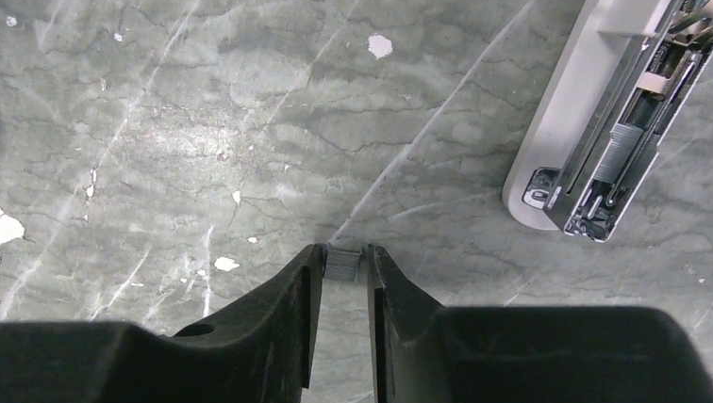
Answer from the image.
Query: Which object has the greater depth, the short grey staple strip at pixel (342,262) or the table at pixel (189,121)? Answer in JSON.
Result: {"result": "short grey staple strip"}
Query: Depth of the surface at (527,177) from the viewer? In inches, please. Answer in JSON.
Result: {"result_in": 5.2}
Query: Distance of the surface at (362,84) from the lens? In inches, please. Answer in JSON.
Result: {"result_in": 5.0}
